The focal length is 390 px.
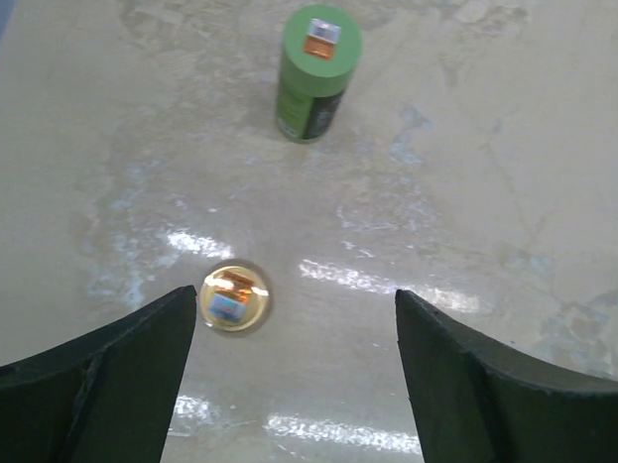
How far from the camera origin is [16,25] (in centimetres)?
32.1

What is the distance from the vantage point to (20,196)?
300 mm

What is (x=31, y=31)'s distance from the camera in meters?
0.321

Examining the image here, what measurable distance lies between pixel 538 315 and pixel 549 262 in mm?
50

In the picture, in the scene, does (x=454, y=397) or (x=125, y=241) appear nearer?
(x=454, y=397)

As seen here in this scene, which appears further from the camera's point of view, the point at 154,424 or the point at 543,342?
the point at 543,342

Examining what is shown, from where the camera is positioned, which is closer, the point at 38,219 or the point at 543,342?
the point at 38,219

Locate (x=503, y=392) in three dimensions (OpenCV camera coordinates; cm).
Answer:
(3.3, 2.7, 6.5)

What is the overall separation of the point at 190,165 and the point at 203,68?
87 mm

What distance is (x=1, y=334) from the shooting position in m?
0.284

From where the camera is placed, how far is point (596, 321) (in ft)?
1.118

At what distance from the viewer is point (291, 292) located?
31.3 cm

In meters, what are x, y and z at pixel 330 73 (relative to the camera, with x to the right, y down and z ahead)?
(0.013, -0.095, 0.233)

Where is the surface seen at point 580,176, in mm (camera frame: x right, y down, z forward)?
(260, -52, 362)

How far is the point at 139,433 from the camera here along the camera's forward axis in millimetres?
99

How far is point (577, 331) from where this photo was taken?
1.106 feet

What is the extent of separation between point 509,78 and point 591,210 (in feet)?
0.487

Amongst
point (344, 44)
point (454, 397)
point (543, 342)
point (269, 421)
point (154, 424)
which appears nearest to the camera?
point (454, 397)

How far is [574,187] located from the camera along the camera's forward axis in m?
0.359

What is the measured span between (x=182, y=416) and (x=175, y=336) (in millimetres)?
201

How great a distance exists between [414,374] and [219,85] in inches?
11.58

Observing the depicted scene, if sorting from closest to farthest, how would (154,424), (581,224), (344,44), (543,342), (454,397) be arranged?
(454,397)
(154,424)
(344,44)
(543,342)
(581,224)

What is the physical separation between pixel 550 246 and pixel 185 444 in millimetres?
350
